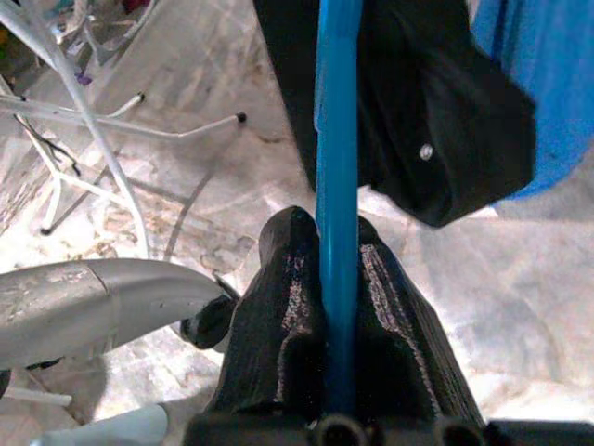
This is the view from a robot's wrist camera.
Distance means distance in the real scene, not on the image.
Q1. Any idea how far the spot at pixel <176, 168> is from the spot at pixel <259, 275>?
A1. 1.197 meters.

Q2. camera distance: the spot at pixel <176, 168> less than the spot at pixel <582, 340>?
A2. No.

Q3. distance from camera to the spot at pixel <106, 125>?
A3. 0.931 meters.

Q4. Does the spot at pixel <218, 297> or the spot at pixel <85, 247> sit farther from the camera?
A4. The spot at pixel <85, 247>.

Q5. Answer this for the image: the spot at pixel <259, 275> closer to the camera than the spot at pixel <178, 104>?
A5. Yes.

